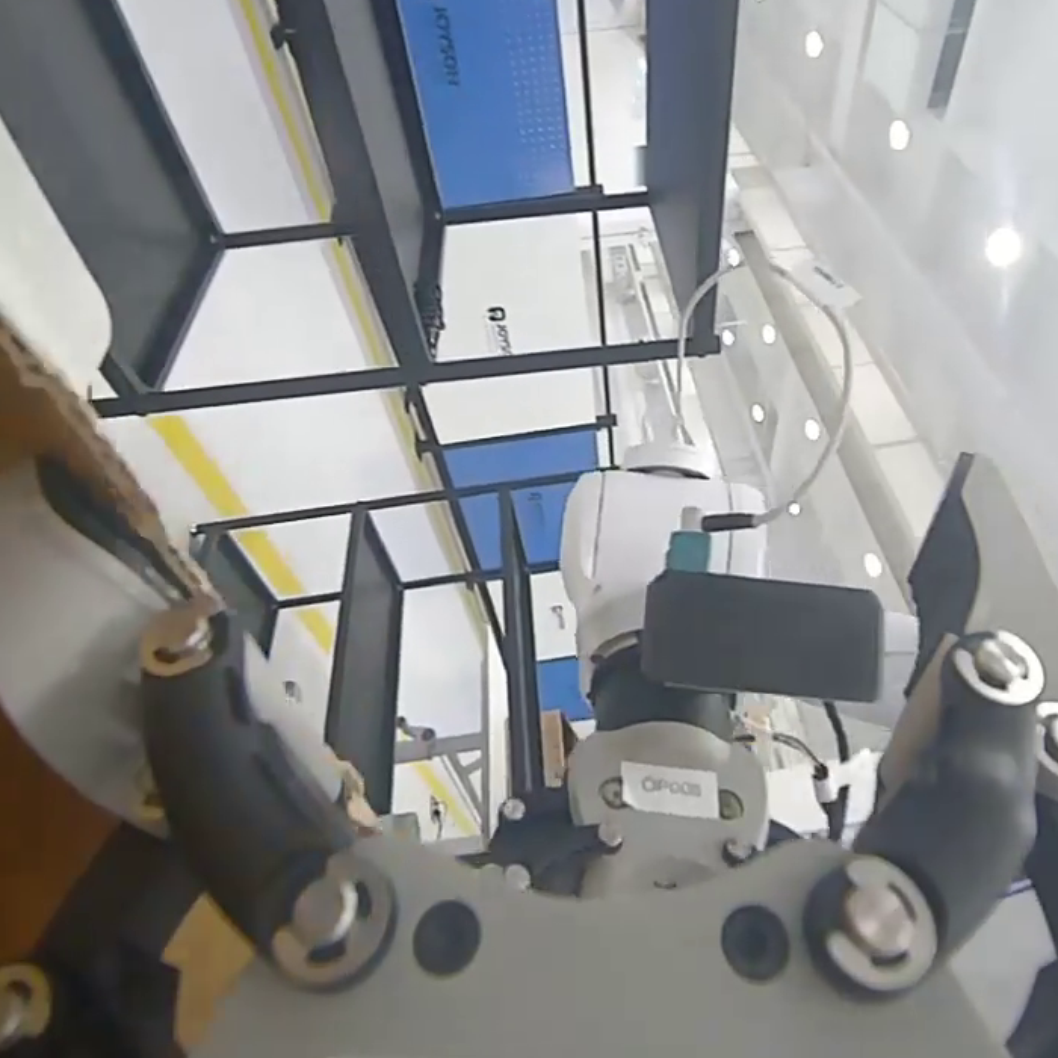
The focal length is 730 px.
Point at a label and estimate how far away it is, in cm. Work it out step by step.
Location: (658, 789)
Edges: (624, 784), (718, 796)
Size in the image = √((718 - 624)² + (796 - 784)²) = 95 px
Real size ≈ 3.3 cm
Depth = focal length · real size / size in the image = 730 · 3.3 / 95 = 25.4 cm
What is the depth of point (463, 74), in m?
2.607
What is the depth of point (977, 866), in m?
0.063
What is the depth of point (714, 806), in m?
0.246
